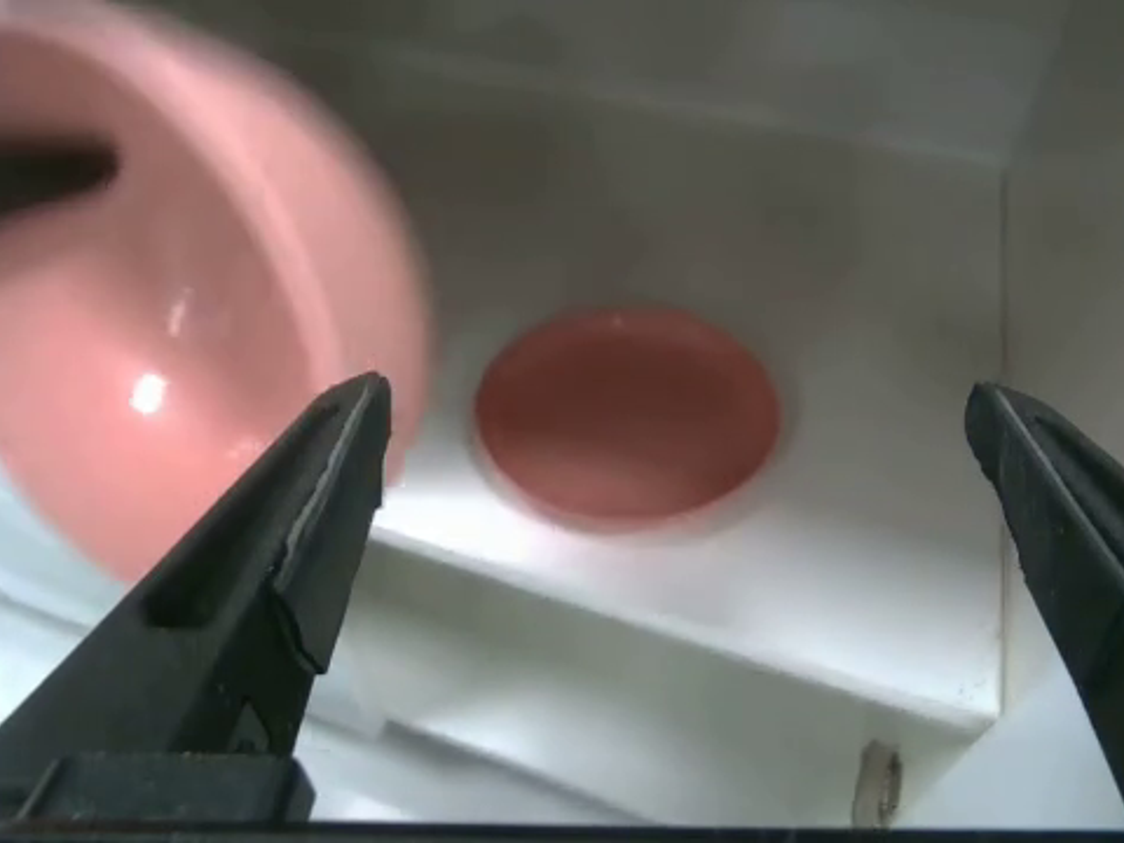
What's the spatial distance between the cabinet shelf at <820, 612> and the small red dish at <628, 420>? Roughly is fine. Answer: 16 cm.
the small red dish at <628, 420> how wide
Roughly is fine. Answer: 18 cm.
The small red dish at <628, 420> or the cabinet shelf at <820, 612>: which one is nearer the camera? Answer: The cabinet shelf.
